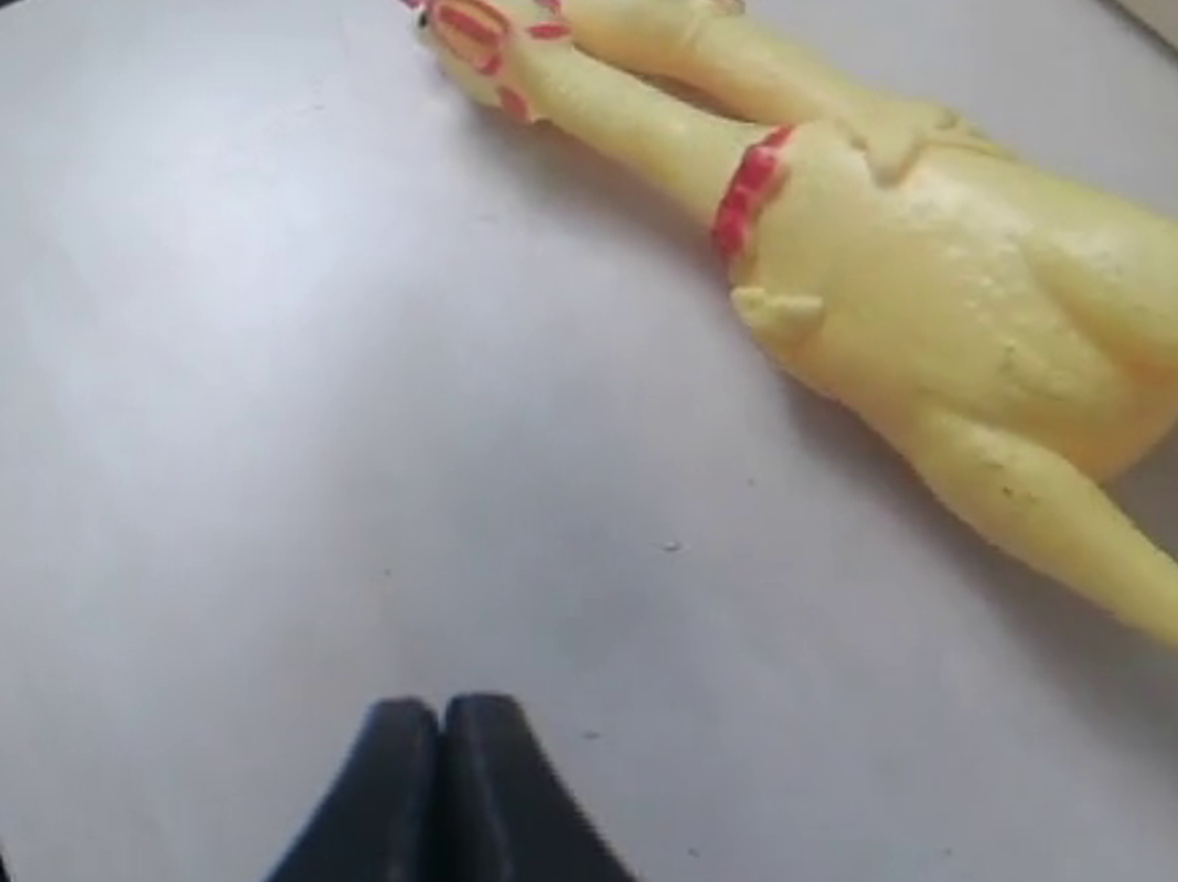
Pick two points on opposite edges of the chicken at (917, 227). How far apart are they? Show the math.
Real size ≈ 7.9 cm
Endpoints: (823, 394), (972, 131)
Apparent size = √((972 - 823)² + (394 - 131)²) = 302 px
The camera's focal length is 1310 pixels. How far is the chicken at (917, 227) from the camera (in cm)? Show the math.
Depth = focal length × real size / apparent size = 1310 × 7.9 / 302 = 34.3 cm
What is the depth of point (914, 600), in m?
0.372
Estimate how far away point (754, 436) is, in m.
0.402
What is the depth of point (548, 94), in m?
0.424
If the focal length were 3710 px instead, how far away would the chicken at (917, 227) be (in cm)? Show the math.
Depth = focal length × real size / apparent size = 3710 × 7.9 / 302 = 97.0 cm
